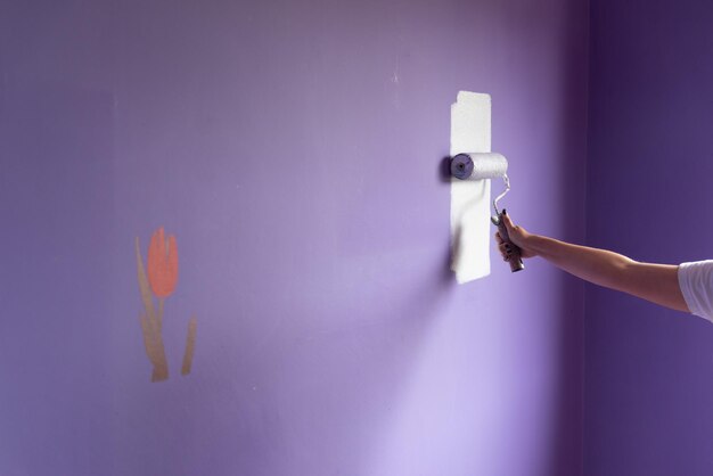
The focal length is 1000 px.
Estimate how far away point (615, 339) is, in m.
2.97
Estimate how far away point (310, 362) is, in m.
2.02
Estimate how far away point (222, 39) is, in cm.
181.8
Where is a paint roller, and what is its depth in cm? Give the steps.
Pixel: (483, 173)
Edges: (474, 154), (523, 269)
Size in the image = √((523 − 474)² + (269 − 154)²) = 125 px
Real size ≈ 29.0 cm
Depth = focal length × real size / size in the image = 1000 × 29.0 / 125 = 232.0 cm
